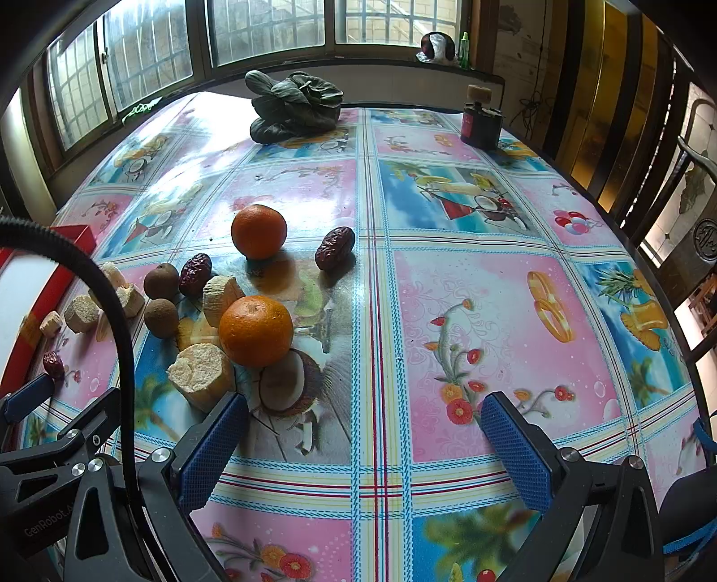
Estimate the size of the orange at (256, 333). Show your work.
Real span ~ 3.1 cm
Opposite edges: (256, 295), (256, 367)
Span in pixels = 367 - 295 = 72 px
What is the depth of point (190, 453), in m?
0.07
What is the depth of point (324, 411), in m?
0.11
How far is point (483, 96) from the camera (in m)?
0.25
